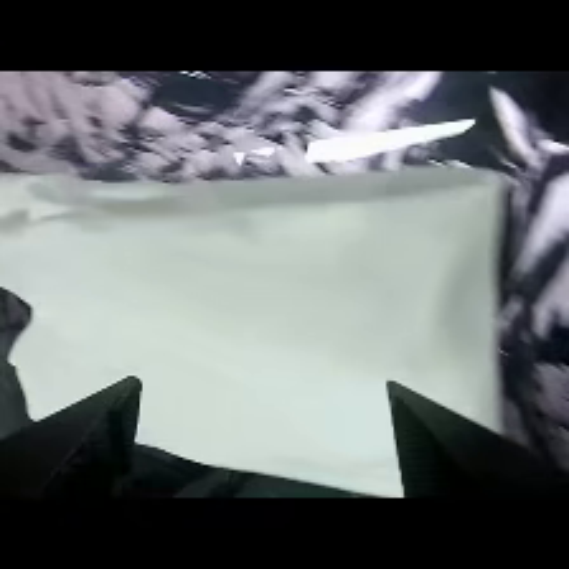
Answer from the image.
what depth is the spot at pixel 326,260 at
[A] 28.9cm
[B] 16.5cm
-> [A] 28.9cm
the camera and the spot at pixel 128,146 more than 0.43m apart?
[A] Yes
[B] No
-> [B] No
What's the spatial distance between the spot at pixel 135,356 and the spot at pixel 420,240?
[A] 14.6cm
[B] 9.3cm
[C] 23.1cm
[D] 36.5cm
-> [C] 23.1cm
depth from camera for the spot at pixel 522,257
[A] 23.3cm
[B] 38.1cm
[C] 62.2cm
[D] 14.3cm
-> [A] 23.3cm
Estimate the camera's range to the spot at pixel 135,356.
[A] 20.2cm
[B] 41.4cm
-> [B] 41.4cm
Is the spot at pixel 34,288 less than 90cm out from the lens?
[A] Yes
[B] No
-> [A] Yes
